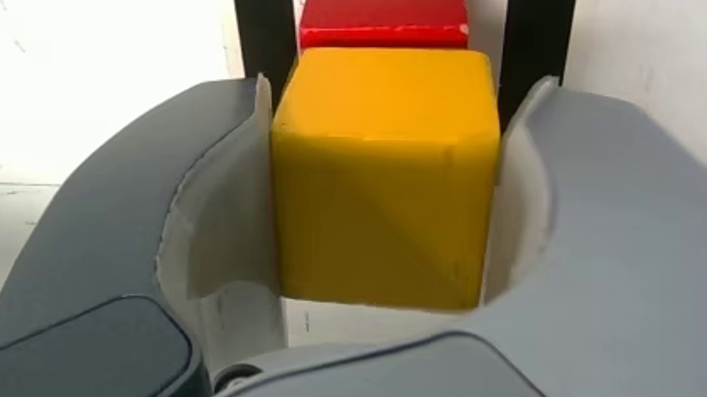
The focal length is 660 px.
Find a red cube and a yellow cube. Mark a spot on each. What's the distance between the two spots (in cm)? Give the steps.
Red cube: at (382, 5), depth ≈ 16.4 cm
Yellow cube: at (387, 135), depth ≈ 11.3 cm
Difference in the image plane ≈ 3.4 cm
Depth difference = 16.4 - 11.3 = 5.1 cm
Straight-line distance = √(difference in the image plane² + depth difference²) = √(3.4² + 5.1²) = 6.1 cm
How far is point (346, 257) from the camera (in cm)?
12.3
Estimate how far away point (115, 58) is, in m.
0.22
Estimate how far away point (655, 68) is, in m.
0.19
